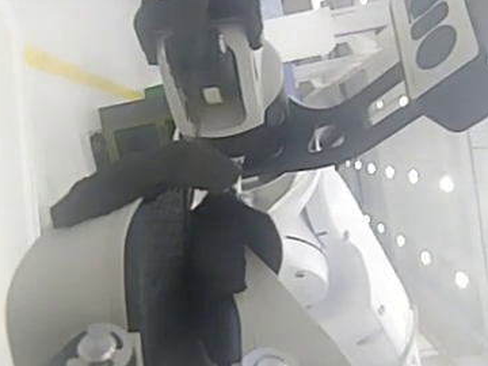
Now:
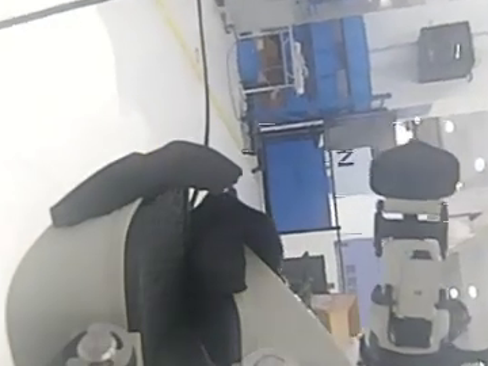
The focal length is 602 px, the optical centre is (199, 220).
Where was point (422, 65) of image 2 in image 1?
out of view
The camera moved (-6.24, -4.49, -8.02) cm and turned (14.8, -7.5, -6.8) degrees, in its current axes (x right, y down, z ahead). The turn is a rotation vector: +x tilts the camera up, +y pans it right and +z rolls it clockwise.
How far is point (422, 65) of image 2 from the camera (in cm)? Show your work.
Same point in image 1: out of view, so can't triangulate
Depth ≈ 697.4 cm
